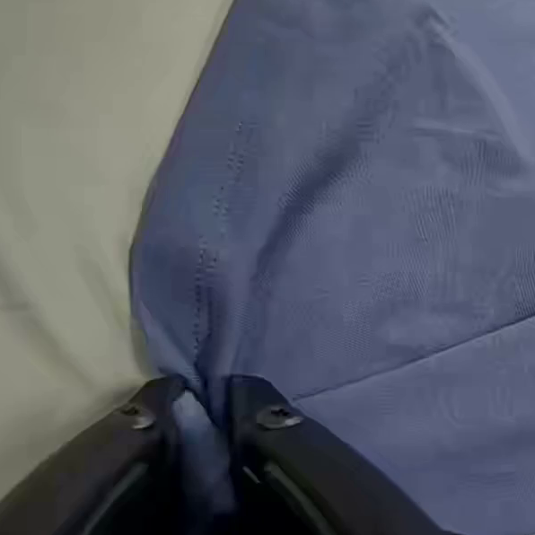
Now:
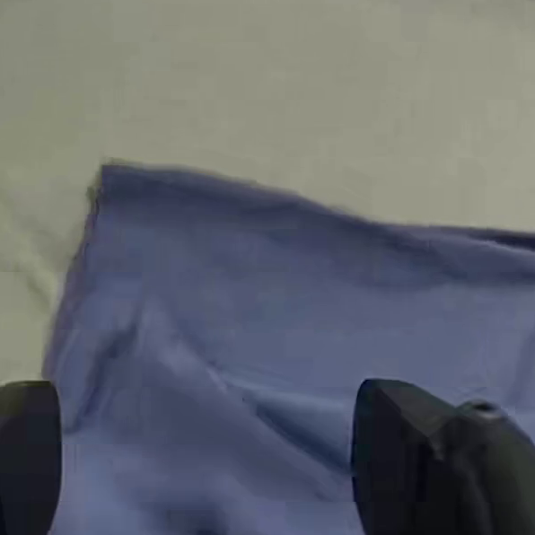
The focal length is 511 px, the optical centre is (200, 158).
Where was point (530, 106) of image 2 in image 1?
out of view
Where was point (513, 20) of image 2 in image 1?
out of view
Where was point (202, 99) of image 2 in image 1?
out of view
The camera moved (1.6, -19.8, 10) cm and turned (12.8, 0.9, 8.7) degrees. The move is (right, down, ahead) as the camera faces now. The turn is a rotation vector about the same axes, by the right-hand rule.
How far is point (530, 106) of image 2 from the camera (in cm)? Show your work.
Match in image 1: out of view, so can't triangulate
Estimated depth ≈ 46.1 cm
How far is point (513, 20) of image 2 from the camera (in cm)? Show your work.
Match in image 1: out of view, so can't triangulate
Estimated depth ≈ 71.8 cm
